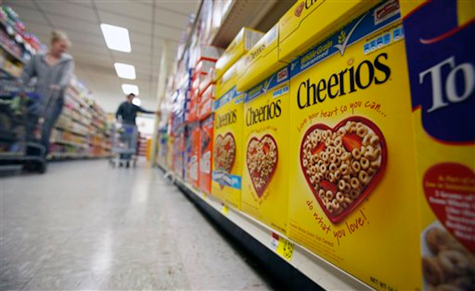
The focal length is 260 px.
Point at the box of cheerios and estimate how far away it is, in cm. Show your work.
Pixel: (266, 151)
Edge pixels: (265, 223), (271, 75)
Apparent size = √((271 - 265)² + (223 - 75)²) = 148 px
True size ≈ 30.6 cm
Depth = focal length × true size / apparent size = 260 × 30.6 / 148 = 53.8 cm
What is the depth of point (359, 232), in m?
0.347
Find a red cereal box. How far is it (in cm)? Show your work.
Pixel: (206, 153)
Edge pixels: (204, 192), (209, 116)
Apparent size = √((209 - 204)² + (192 - 116)²) = 76 px
True size ≈ 26.5 cm
Depth = focal length × true size / apparent size = 260 × 26.5 / 76 = 90.7 cm
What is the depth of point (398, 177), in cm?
31.6
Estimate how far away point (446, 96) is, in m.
0.268
